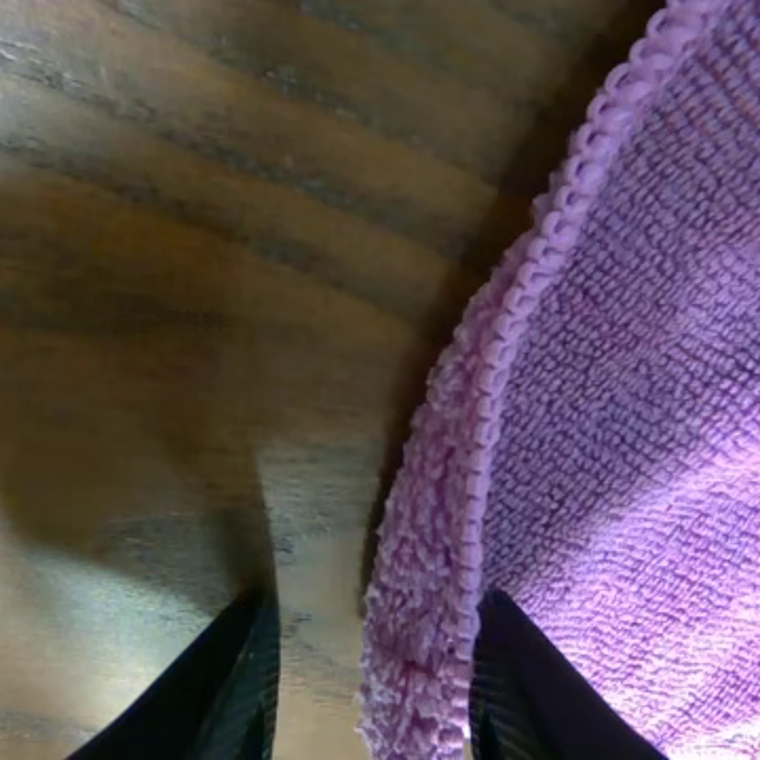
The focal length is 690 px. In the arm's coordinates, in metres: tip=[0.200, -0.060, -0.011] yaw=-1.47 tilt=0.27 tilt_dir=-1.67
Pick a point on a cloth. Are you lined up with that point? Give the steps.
Cloth: at (723, 450)
Going straight down, the gripper lands at: (361, 624)
Offset right in the picture ≈ 0.049 m
Offset up in the picture ≈ 0.024 m
Picture right, in the arm's axes = (cos(yaw), sin(yaw)) = (cos(-1.47), sin(-1.47)) = (0.101, -0.995)
Picture up, in the arm's axes = (-sin(yaw), cos(yaw)) = (0.995, 0.101)
Move = offset right × picture right + offset up × picture up = 0.049 × (0.101, -0.995) + 0.024 × (0.995, 0.101) = (0.029, -0.046) m
New position = tip + move = (0.200, -0.060) + (0.029, -0.046) = (0.229, -0.106) m
Distance to move = √(0.029² + (-0.046)²) = 0.054 m
Lined up (within 0.02 m)? 0.054 ≥ 0.02, so no
